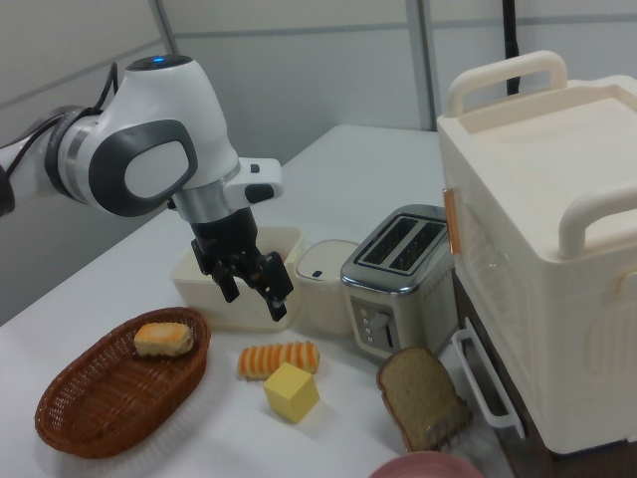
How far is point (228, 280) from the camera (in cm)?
82.8
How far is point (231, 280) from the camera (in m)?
0.832
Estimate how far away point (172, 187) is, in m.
0.615
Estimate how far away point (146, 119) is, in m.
0.593
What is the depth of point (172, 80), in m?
0.601
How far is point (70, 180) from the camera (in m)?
0.603
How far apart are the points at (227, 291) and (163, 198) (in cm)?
24.6
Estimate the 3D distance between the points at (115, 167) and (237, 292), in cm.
32.0
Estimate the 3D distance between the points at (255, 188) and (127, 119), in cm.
16.0
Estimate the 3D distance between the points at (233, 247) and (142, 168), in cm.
17.1
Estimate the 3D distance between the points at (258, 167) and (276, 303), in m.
0.174
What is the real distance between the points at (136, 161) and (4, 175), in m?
0.148
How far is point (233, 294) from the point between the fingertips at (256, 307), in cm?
4.4
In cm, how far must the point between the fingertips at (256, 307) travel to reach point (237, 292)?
4.5
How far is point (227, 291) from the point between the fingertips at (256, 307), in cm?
4.8
